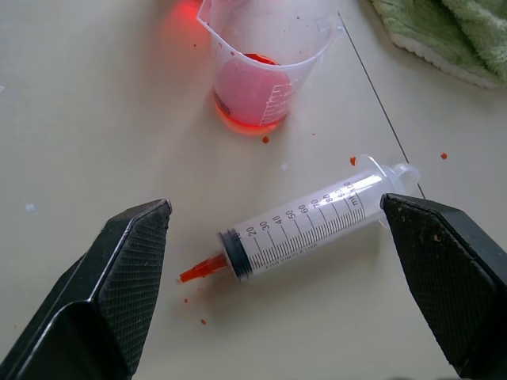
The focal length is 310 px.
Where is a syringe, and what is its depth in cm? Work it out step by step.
Position in the image: (303, 225)
Edges: (286, 204), (311, 250)
Span in the image = √((311 - 286)² + (250 - 204)²) = 52 px
Actual span ≈ 3.7 cm
Distance = focal length × actual span / span in the image = 310 × 3.7 / 52 = 22.1 cm
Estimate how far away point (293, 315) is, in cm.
22.6
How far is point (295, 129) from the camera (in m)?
0.269
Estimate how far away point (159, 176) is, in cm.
24.7
